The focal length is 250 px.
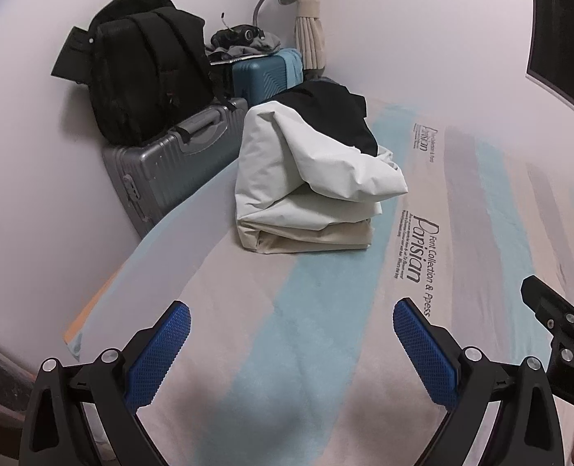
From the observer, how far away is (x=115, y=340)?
12.32 inches

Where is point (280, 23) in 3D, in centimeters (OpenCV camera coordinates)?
(-3.5, -96.8, 87.1)

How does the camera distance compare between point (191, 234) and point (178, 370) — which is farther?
point (191, 234)

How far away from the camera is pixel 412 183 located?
2.099 feet

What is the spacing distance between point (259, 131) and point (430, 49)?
98.7cm

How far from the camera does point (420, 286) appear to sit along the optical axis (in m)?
0.41

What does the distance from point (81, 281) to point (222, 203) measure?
60.0 cm

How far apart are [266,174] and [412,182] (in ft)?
1.58

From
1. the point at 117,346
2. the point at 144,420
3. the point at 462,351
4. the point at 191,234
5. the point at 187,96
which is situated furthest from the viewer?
the point at 187,96

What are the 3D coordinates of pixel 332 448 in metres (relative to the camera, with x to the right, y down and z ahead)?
(0.055, 0.268, 0.226)

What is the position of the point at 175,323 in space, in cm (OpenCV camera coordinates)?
(-4.8, 3.9, 9.7)

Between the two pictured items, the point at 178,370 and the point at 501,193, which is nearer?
the point at 178,370

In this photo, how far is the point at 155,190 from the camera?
0.55 metres

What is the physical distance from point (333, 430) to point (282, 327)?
0.17 m

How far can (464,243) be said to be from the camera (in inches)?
18.73

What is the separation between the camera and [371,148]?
1.512 ft

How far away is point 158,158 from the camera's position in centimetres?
52.1

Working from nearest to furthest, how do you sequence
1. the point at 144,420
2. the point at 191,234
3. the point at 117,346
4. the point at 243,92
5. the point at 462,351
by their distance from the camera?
1. the point at 462,351
2. the point at 144,420
3. the point at 117,346
4. the point at 191,234
5. the point at 243,92

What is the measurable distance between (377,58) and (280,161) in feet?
3.12

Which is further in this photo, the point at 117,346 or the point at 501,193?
the point at 501,193

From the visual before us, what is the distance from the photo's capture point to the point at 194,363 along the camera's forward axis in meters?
0.30

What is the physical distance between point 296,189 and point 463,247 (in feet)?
1.31

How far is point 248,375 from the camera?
0.965ft
